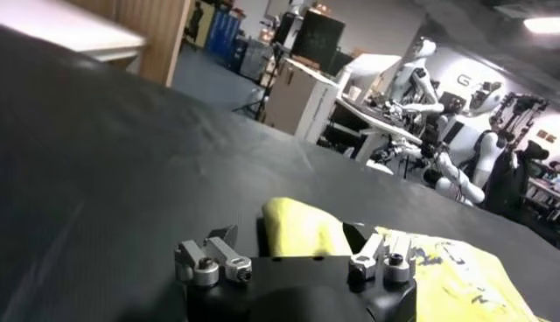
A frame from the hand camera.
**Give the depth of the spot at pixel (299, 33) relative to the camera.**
217 cm

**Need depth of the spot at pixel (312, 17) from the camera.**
211 cm

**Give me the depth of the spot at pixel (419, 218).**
47 cm

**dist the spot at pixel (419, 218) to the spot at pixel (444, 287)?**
26 cm

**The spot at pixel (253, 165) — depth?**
39 cm

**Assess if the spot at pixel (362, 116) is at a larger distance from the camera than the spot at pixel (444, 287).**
Yes

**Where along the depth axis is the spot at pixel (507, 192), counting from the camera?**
277 cm

